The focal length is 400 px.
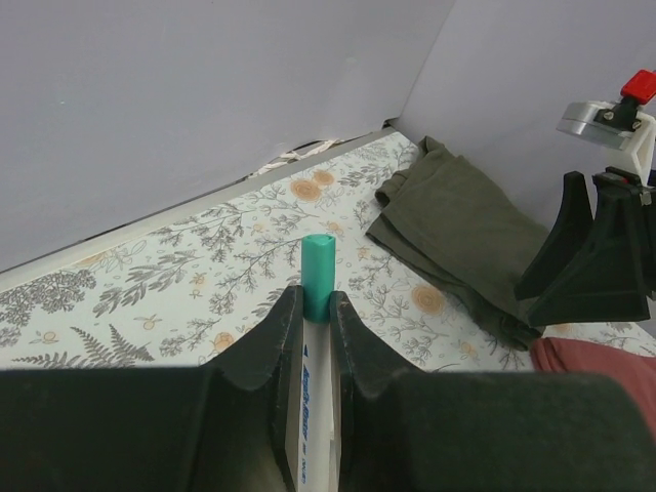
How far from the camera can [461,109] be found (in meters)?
0.638

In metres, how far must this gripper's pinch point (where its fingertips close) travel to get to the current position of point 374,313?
0.285

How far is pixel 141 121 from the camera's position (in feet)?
1.188

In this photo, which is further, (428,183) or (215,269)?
(428,183)

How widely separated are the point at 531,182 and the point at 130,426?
681mm

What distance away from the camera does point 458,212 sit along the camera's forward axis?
51.8cm

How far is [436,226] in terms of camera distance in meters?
0.496

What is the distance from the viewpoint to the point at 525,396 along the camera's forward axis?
0.032 meters

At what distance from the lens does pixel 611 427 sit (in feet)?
0.100

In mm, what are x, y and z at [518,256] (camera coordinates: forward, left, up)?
(499, -247, -9)

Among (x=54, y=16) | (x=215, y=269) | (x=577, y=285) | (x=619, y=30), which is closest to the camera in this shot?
(x=54, y=16)

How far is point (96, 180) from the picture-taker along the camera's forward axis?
368mm

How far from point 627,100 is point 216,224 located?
0.370 meters

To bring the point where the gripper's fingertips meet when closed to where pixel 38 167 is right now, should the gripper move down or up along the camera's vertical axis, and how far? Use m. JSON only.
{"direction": "up", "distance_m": 0.084}

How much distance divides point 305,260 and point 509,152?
1.901ft

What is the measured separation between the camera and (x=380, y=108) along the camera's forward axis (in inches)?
26.12

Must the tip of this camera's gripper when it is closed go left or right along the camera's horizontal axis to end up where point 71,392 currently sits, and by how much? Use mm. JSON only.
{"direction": "left", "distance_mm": 19}

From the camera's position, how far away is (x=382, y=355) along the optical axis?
3.38 inches

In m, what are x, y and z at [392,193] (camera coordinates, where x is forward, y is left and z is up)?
(0.512, -0.092, 0.072)

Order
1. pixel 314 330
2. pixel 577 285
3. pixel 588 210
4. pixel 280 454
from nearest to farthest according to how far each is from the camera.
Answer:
1. pixel 280 454
2. pixel 314 330
3. pixel 577 285
4. pixel 588 210

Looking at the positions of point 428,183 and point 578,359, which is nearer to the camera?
point 578,359

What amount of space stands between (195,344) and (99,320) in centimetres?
8.2

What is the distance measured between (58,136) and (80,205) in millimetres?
76

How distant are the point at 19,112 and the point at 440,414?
35.2 centimetres

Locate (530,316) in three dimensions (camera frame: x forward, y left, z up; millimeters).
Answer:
(329, -173, -55)

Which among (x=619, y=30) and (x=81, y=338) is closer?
(x=81, y=338)

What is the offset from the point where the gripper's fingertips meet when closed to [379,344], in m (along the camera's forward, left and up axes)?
(-0.057, -0.015, -0.004)
